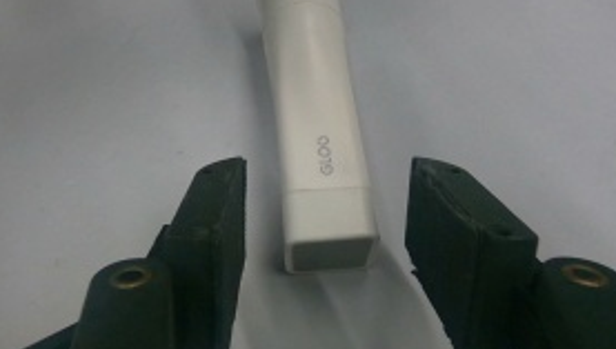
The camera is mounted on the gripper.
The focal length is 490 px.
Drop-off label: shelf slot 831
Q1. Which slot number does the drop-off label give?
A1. Slot 831

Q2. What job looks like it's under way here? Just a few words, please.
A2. Picking up a white object

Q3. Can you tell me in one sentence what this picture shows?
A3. A long, squared-off white object marked GLOO lies on a pale surface between two dark gripper fingers.

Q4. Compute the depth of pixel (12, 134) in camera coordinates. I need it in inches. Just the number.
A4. 5.5

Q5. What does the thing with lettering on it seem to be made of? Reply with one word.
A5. Plastic

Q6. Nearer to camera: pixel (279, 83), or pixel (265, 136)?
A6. pixel (279, 83)

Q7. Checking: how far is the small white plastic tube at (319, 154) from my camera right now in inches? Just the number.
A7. 4.3

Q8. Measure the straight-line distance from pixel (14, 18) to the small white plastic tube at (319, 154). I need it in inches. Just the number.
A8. 5.3

